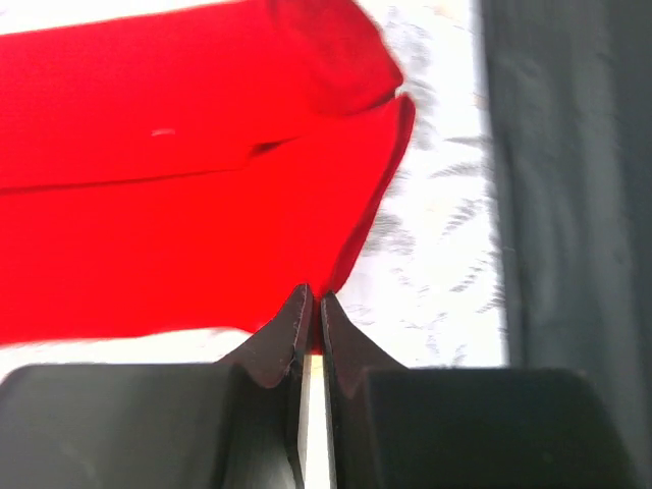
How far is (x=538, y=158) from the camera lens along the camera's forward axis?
9.86 inches

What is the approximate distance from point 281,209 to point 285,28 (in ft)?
0.376

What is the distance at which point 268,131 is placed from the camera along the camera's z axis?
0.819 feet

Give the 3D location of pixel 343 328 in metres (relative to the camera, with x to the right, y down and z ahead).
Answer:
(0.007, 0.020, 0.101)

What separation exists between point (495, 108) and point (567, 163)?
0.187 ft

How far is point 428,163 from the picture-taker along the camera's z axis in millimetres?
255

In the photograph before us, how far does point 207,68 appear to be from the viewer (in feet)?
0.837

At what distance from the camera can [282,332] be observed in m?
0.098

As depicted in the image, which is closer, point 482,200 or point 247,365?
point 247,365

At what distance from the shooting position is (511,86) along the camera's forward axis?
0.253 metres

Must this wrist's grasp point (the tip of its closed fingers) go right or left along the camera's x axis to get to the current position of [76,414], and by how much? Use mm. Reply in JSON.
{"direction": "left", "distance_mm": 18}

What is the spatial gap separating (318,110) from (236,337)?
153 mm

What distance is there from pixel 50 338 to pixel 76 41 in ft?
0.657

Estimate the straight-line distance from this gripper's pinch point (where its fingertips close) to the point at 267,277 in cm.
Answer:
9.9

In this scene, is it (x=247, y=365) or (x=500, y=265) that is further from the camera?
(x=500, y=265)

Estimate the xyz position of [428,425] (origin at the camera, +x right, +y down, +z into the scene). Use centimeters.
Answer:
(0.9, 1.4, 3.1)

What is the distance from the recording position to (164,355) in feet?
0.857

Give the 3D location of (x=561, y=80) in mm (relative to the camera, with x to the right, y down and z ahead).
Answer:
(155, -106, 251)

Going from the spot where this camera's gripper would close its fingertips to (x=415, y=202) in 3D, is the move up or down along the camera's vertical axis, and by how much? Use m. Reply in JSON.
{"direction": "up", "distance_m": 0.047}

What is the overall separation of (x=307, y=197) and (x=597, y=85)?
198mm

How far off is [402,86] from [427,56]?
25 mm

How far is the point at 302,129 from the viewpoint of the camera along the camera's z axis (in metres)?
0.248

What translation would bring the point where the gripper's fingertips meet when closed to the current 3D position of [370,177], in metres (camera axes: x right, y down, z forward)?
(0.032, -0.060, 0.087)

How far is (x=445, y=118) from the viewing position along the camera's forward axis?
0.838 feet
